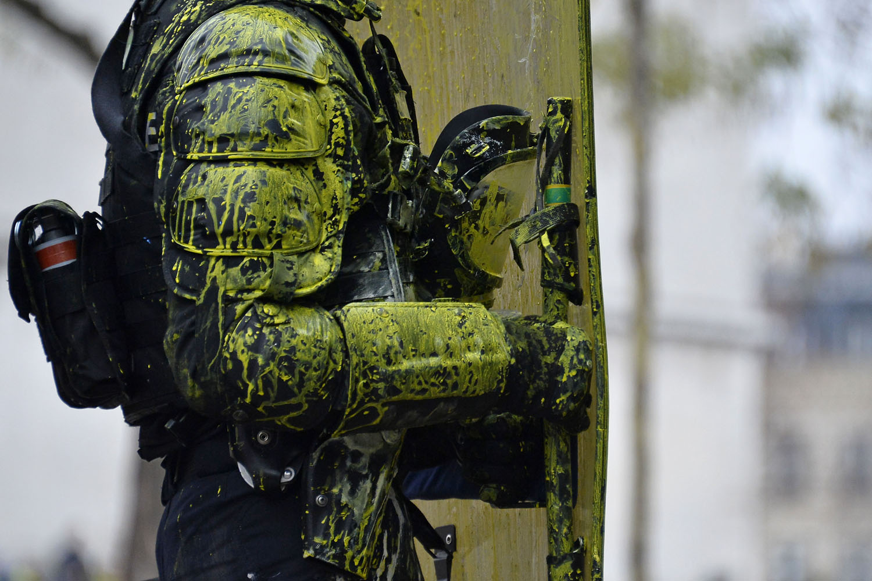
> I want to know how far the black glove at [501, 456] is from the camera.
~1.82 m.
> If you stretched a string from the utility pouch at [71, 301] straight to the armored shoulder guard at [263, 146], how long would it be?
~0.29 m.
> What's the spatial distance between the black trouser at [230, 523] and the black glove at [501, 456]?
~0.35 m.
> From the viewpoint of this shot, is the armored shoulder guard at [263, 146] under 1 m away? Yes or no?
No.
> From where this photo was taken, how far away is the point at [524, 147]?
~1.82 m.
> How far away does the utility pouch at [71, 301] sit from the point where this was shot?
~1.63 m.
